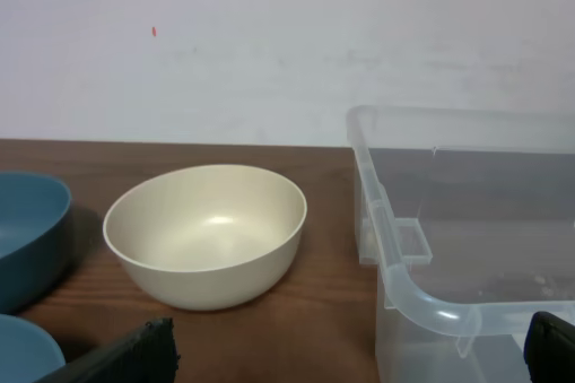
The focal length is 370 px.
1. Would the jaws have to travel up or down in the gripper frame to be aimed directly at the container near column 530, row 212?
down
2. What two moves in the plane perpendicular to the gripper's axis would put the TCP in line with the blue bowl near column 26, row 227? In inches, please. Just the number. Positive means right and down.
-12.3, +4.2
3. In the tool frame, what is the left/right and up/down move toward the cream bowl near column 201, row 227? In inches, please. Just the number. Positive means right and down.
-5.7, +4.5
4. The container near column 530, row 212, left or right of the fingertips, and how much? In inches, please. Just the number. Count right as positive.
+8.7
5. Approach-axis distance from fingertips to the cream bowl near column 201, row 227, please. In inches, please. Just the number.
10.0
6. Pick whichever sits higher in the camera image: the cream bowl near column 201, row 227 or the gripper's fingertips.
the cream bowl near column 201, row 227
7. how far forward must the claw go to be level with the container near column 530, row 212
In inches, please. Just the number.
12.2
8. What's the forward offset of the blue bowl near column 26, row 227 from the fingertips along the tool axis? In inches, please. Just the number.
9.4
